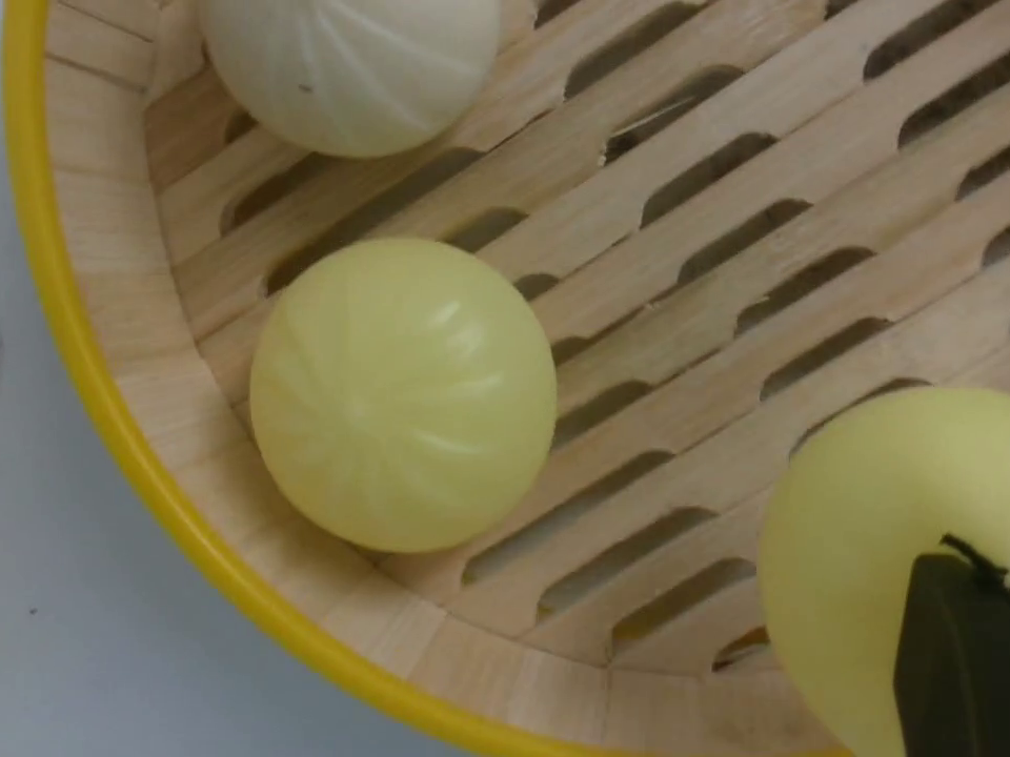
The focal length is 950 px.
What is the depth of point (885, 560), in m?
0.119
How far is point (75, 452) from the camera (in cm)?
22.3
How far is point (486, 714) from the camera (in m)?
0.163
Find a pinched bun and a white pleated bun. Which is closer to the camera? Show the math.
Pinched bun: pixel (910, 485), depth ≈ 11.9 cm
White pleated bun: pixel (351, 64), depth ≈ 15.3 cm
Depths: 11.9 < 15.3
Answer: pinched bun
